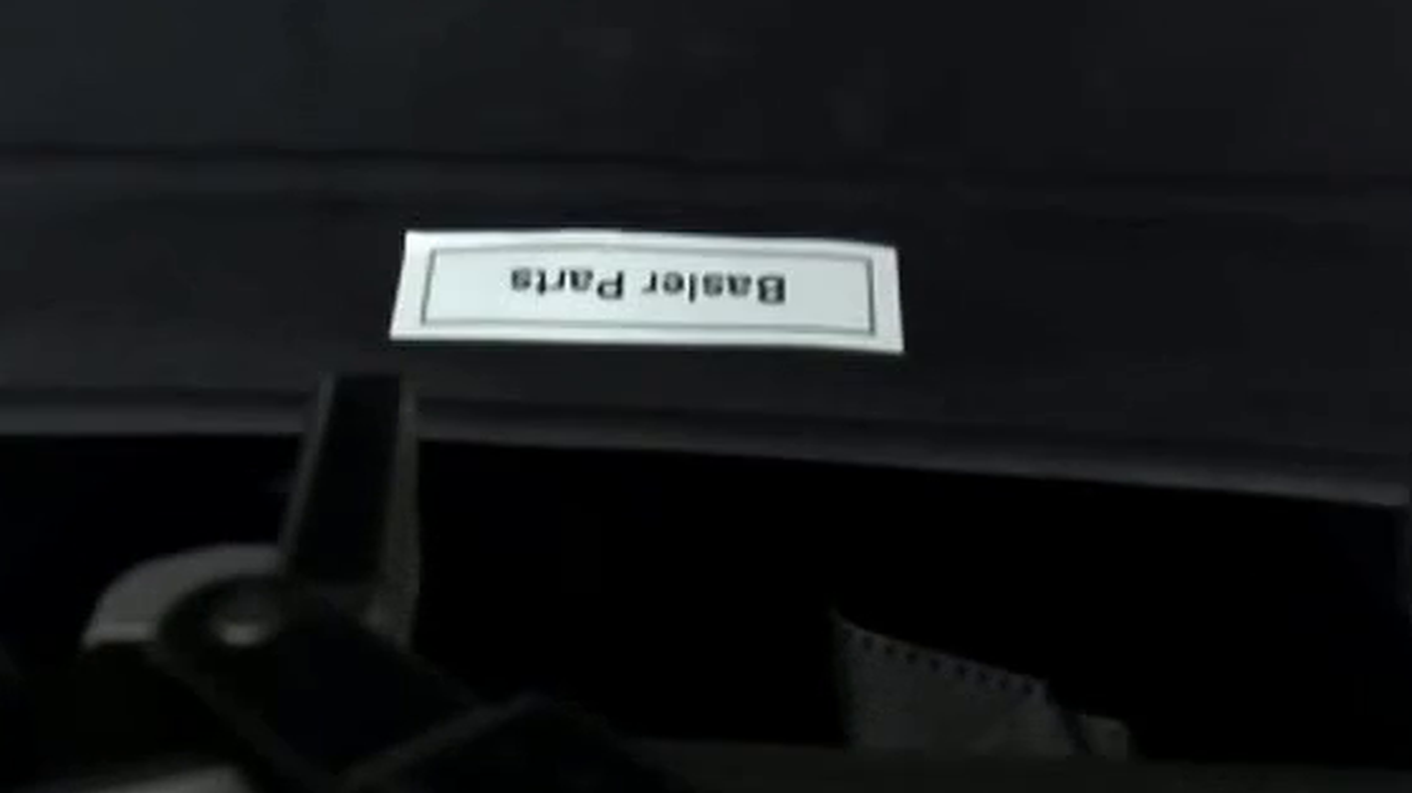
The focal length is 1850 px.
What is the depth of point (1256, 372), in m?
0.316
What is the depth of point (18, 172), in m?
0.357
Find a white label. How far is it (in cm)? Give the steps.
Pixel: (645, 291)
Opposite edges: (398, 283), (901, 296)
Apparent size = √((901 − 398)² + (296 − 283)²) = 503 px
Physical size ≈ 8.9 cm
Depth = focal length × physical size / apparent size = 1850 × 8.9 / 503 = 32.7 cm
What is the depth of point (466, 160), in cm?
35.2
